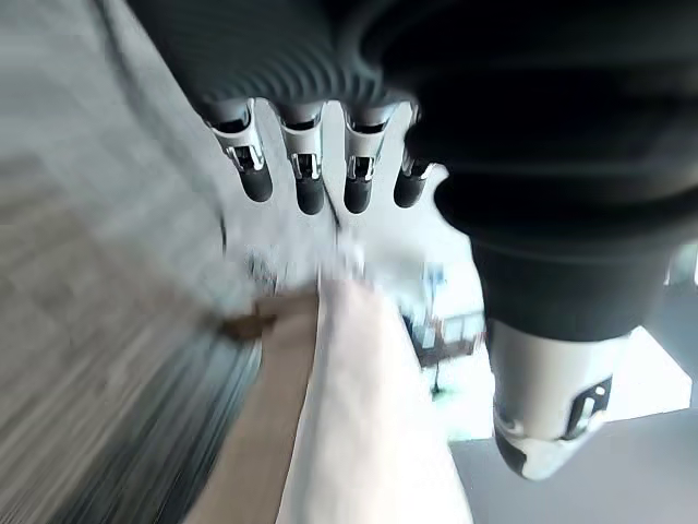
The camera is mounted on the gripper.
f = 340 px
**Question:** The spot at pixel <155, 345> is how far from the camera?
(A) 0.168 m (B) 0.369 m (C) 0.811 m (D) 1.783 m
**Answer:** C

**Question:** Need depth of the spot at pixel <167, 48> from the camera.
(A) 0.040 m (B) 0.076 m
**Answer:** B

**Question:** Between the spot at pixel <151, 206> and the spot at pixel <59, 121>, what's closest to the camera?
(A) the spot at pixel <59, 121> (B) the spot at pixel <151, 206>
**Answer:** A

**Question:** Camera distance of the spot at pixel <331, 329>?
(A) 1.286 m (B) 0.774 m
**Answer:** B

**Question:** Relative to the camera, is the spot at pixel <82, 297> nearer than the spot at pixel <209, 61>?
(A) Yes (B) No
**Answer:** B

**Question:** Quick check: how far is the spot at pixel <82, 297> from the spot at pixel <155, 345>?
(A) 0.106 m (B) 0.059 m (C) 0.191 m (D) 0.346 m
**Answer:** C

